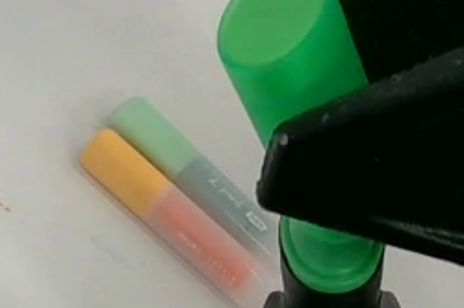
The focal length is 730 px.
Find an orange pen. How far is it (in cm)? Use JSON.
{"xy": [112, 160], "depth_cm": 35.1}
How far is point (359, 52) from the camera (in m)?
0.109
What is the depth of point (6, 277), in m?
0.314
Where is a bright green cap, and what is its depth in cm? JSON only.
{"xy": [136, 121], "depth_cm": 36.7}
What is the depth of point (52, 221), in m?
0.337
